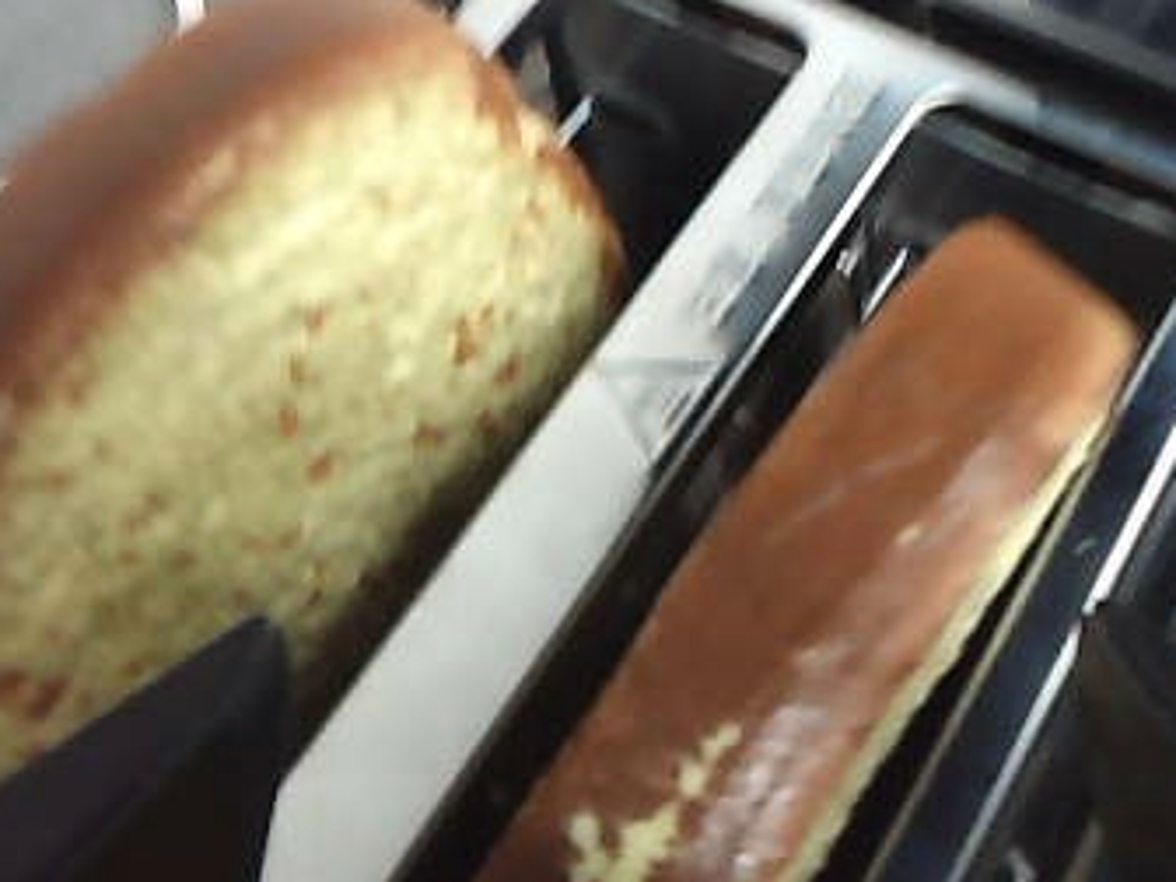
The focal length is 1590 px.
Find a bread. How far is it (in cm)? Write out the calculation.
Location: (838, 582)
Opposite edges: (639, 637), (862, 782)
Size in the image = √((862 - 639)² + (782 - 637)²) = 266 px
True size ≈ 2.0 cm
Depth = focal length · true size / size in the image = 1590 · 2.0 / 266 = 12.0 cm
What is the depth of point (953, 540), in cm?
12.1
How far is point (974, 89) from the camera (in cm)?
19.3
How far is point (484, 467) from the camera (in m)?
0.198
